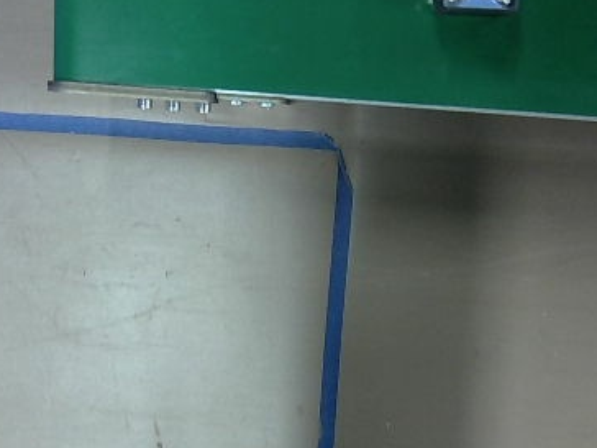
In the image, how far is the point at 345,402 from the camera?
0.46m

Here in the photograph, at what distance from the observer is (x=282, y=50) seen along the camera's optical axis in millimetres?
366

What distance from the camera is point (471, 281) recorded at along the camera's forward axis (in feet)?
1.49

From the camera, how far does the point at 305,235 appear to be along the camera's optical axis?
0.45 meters

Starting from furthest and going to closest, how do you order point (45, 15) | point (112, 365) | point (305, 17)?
point (112, 365) > point (45, 15) > point (305, 17)

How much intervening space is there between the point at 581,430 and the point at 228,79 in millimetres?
303

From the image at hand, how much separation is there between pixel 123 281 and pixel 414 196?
0.18m

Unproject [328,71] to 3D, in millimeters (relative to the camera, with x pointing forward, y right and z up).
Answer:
(367, 14, 73)

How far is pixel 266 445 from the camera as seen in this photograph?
1.525 feet

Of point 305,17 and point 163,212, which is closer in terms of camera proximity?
point 305,17

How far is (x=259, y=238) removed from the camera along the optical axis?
1.470 feet

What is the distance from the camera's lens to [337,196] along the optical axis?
44.5 cm

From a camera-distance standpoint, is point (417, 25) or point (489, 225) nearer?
point (417, 25)

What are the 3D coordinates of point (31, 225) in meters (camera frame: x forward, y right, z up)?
(0.446, -0.156, -0.001)

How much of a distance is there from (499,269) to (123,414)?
0.799ft

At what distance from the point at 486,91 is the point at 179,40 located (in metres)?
0.15

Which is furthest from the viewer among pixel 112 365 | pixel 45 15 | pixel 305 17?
pixel 112 365

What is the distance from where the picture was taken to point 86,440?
46.4 cm

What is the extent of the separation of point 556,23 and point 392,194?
13.0 centimetres

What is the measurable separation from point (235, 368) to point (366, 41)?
210mm

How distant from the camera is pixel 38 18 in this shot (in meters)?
0.43

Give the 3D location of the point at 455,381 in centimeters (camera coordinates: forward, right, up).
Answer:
(46.1, 9.6, -9.6)

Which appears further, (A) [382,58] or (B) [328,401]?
(B) [328,401]
